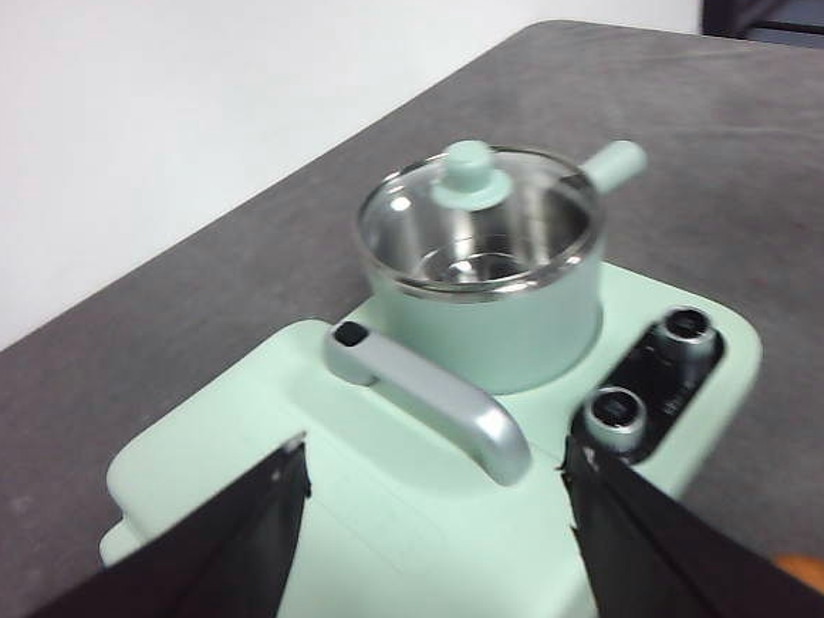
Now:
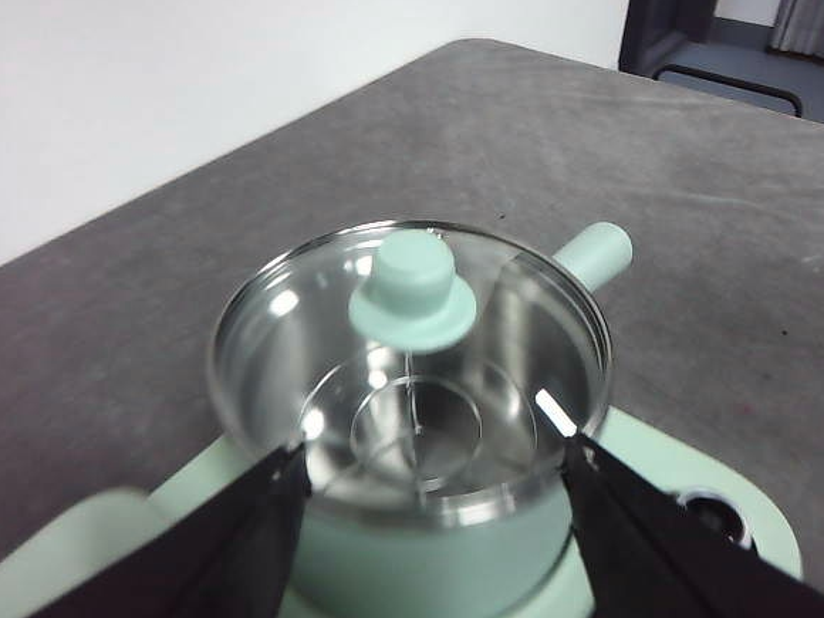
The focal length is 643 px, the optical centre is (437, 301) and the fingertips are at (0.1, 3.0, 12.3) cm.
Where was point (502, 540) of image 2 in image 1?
[532, 310]
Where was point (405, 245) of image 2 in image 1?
[463, 149]
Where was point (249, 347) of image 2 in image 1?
[381, 222]
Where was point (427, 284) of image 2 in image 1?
[476, 167]
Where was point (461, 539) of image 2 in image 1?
[505, 304]
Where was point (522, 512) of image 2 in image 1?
[542, 286]
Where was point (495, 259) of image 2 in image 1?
[529, 165]
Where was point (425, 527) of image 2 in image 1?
[483, 295]
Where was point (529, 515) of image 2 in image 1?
[548, 289]
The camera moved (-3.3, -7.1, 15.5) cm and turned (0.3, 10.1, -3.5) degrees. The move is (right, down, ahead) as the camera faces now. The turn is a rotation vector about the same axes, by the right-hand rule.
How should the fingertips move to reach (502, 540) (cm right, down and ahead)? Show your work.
Match in image 1: (532, 310)
Lens distortion: small
Without the rotation = (532, 310) rotated by (-0.3, -10.1, 3.5) degrees = (417, 316)
Shift in y = 316 - 540 = -224 px
Pixels from centre = 316 - 301 = 15 px
Depth = (focal length * move down - pixels from centre * move ahead) / shift = (643 * (-7.1) - 15 * 15.5) / (-224) = (-4565.3 - 232.5) / (-224) = -4797.8 / (-224) = 21.4 cm
Right of the camera = (x - centre x) * depth / focal length = (502 - 437) * 21.4 / 643 = 2.2 cm
Down from the camera = (y - centre y) * depth / focal length = (540 - 301) * 21.4 / 643 = 8.0 cm
From the fingertips = (right, down, depth) - fingertips = (2.2, 8.0, 21.4) - (0.1, 3.0, 12.3) = (2.1, 5.0, 9.1) cm
Between the fingers? no
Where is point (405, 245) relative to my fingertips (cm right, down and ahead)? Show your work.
Match in image 1: (463, 149)
Lens distortion: small
Without the rotation = (463, 149) rotated by (-0.3, -10.1, 3.5) degrees = (358, 150)
Shift in y = 150 - 245 = -95 px
Pixels from centre = 150 - 301 = -151 px
Depth = (focal length * move down - pixels from centre * move ahead) / shift = (643 * (-7.1) - (-151) * 15.5) / (-95) = (-4565.3 - (-2340.5)) / (-95) = -2224.8 / (-95) = 23.4 cm
Right of the camera = (x - centre x) * depth / focal length = (405 - 437) * 23.4 / 643 = -1.2 cm
Down from the camera = (y - centre y) * depth / focal length = (245 - 301) * 23.4 / 643 = -2.0 cm
From the fingertips = (right, down, depth) - fingertips = (-1.2, -2.0, 23.4) - (0.1, 3.0, 12.3) = (-1.3, -5.0, 11.1) cm
Between the fingers? no
